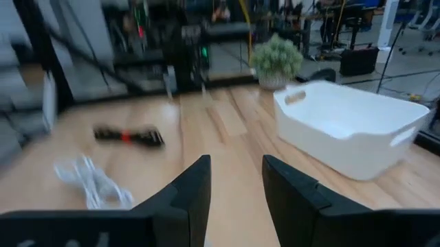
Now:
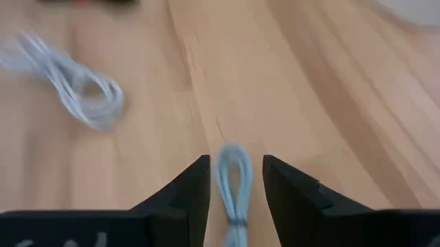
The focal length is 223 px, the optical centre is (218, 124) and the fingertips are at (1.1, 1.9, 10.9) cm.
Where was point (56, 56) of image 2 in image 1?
[96, 171]
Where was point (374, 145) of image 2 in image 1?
out of view
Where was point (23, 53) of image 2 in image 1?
[74, 169]
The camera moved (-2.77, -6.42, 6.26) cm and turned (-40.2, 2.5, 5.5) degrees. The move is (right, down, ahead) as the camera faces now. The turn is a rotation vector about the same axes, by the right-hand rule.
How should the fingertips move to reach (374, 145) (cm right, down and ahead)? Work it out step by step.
Match in image 1: out of view, so can't triangulate
Depth ≈ 18.4 cm
Right of the camera = (x - centre x) · depth / focal length = (374 - 218) · 18.4 / 223 = 12.9 cm
Down from the camera = (y - centre y) · depth / focal length = (145 - 124) · 18.4 / 223 = 1.7 cm
From the fingertips = (right, down, depth) - fingertips = (12.9, 1.7, 18.4) - (1.1, 1.9, 10.9) = (11.8, -0.2, 7.5) cm
Between the fingers? no
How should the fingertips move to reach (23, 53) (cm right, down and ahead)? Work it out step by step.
Match in image 1: (74, 169)
Lens distortion: small
Corrected for the turn = (74, 169) rotated by (40.2, -2.5, -5.5) degrees = (42, 18)
Disparity in y = 18 - 53 = -35 px
Pixels from centre = 18 - 124 = -106 px
Depth = (focal length · move down - pixels from centre · move ahead) / disparity = (223 · (-6.42) - (-106) · 6.26) / (-35) = (-1431.66 - (-663.56)) / (-35) = -768.1 / (-35) = 21.9 cm
Right of the camera ≈ -19.4 cm
Down from the camera ≈ -7.0 cm
From the fingertips = (right, down, depth) - fingertips = (-19.4, -7.0, 21.9) - (1.1, 1.9, 10.9) = (-20.5, -8.9, 11.0) cm
Between the fingers? no
